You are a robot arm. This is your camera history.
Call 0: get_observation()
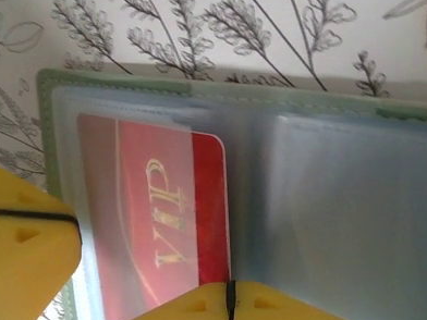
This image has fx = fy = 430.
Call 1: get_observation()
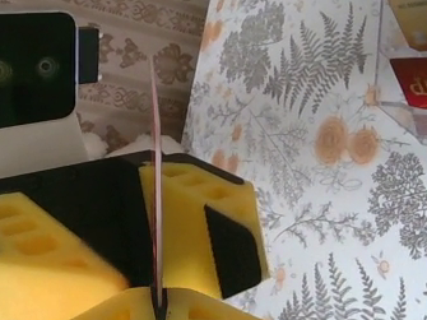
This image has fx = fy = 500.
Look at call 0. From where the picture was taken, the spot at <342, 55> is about 84 mm away.
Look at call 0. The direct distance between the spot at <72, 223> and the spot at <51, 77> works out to 47 mm.
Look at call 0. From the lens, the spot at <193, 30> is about 101 mm away.
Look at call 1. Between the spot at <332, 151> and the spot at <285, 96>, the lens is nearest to the spot at <332, 151>.
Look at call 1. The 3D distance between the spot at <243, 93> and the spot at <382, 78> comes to 225 mm.
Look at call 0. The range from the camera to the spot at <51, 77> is 132 mm.
